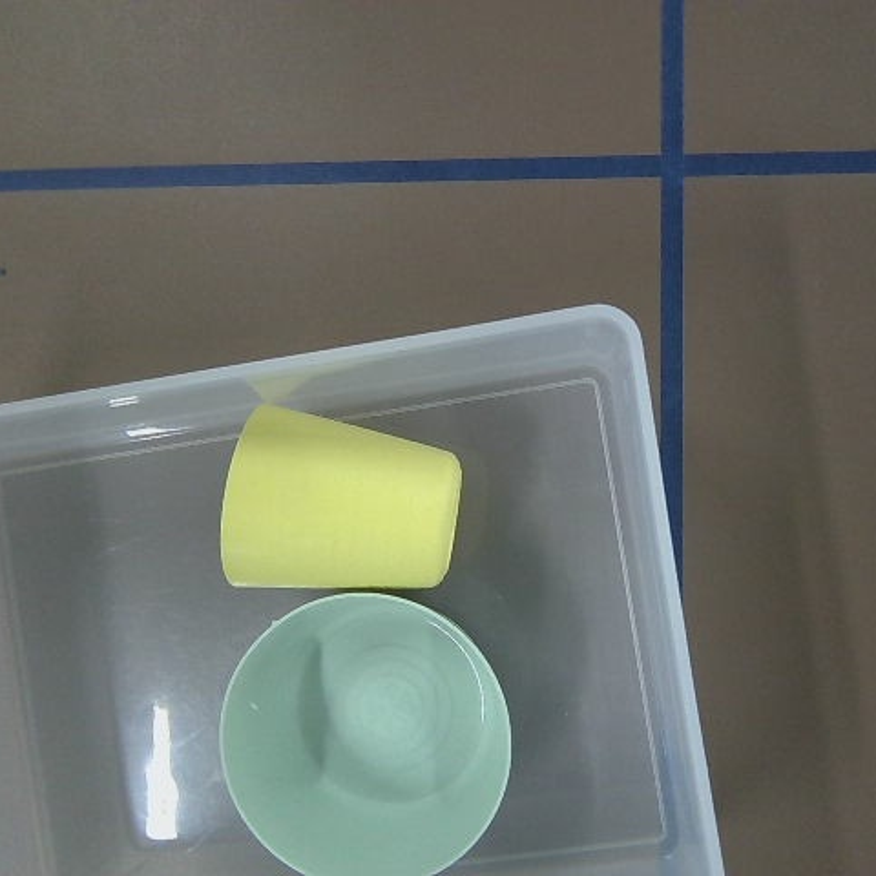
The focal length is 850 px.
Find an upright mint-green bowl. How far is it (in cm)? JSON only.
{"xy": [365, 738], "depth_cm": 38.5}
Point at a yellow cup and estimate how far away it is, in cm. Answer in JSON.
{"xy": [338, 519], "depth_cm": 33.2}
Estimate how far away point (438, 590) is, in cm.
38.7
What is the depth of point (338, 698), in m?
0.39
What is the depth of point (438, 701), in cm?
38.3
